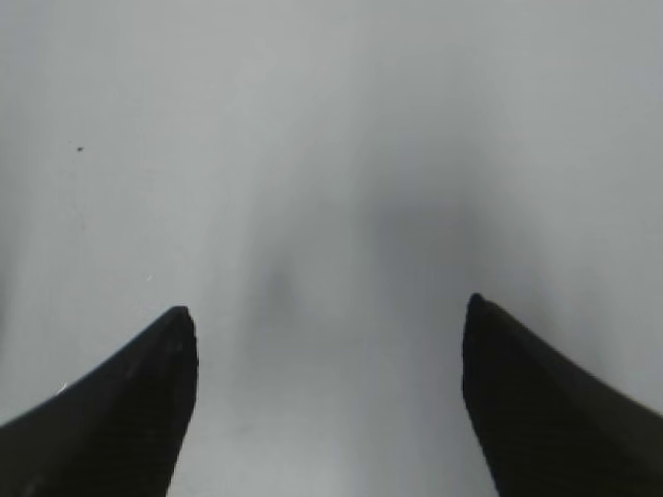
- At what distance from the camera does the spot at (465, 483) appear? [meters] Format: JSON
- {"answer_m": 0.177}
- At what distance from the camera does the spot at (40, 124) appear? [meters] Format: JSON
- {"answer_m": 0.237}
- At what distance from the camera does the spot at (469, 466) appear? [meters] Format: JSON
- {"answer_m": 0.178}
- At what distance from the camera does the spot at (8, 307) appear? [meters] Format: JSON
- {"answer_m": 0.212}
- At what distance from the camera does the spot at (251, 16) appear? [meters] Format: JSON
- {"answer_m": 0.244}
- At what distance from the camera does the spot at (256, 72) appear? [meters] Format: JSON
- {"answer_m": 0.234}
